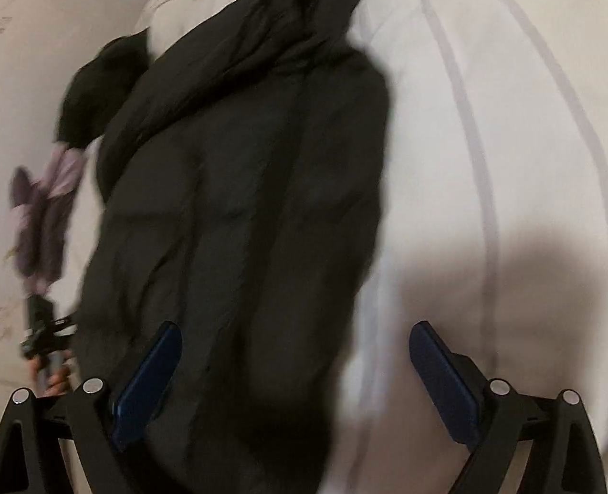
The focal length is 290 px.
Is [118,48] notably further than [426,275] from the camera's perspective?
Yes

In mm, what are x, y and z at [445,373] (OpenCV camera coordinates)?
(44, 38, 77)

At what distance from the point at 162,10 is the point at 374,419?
1126 millimetres

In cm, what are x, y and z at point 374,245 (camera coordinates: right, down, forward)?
(3.9, -0.1, 16.0)

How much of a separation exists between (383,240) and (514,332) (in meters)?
0.085

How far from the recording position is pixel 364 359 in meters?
0.152

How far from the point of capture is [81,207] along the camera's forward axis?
22.70 inches

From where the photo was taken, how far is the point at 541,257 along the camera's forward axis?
3.98 inches

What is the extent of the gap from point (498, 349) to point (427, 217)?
75 mm

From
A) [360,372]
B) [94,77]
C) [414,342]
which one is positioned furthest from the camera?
[94,77]

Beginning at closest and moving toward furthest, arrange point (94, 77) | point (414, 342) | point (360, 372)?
point (414, 342), point (360, 372), point (94, 77)

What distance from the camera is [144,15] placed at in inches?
26.71

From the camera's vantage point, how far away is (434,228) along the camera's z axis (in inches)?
5.48

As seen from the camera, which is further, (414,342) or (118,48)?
(118,48)

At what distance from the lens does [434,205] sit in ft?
0.462

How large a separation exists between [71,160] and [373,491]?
0.870 meters

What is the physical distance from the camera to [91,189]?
589 millimetres

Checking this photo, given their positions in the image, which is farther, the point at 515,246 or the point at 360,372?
the point at 360,372

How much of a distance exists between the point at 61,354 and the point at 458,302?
66.7cm

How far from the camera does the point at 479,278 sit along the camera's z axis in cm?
12.0

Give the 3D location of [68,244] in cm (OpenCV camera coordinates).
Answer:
(-57.4, -0.5, 55.4)

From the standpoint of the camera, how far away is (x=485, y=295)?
11.7 centimetres

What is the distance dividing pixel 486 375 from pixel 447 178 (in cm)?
9.9
